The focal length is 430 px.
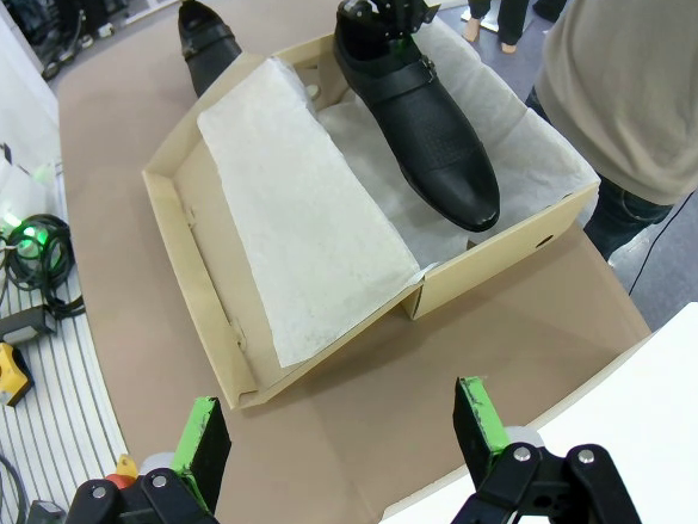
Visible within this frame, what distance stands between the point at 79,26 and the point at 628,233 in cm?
291.6

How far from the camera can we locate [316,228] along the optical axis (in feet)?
1.322

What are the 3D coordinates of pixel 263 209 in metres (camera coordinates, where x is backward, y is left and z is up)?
(-0.445, 0.090, 0.056)

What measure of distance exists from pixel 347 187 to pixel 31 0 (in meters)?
3.489

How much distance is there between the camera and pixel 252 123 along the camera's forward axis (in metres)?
0.466

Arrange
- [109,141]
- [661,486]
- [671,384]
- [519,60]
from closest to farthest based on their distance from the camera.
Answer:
[671,384], [661,486], [109,141], [519,60]

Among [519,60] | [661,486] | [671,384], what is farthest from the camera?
[519,60]

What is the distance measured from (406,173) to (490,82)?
162mm

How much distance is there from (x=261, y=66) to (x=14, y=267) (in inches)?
22.45

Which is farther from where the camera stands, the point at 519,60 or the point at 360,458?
the point at 519,60

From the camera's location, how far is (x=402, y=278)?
349 millimetres

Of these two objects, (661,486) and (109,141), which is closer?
(661,486)

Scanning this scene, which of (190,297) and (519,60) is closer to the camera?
(190,297)

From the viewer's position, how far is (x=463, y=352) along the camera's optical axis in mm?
434

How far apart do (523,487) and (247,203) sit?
16.64 inches

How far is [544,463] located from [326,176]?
1.136ft

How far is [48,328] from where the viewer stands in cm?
58.7

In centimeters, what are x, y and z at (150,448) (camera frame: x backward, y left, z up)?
(-40.8, 21.8, -20.3)

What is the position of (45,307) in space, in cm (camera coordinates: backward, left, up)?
(-60.2, 51.4, -7.2)

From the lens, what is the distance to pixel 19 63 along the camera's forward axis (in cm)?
128.1

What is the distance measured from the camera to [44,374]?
0.579 m

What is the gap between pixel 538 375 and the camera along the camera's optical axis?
16.44 inches

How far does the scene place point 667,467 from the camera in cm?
32.9
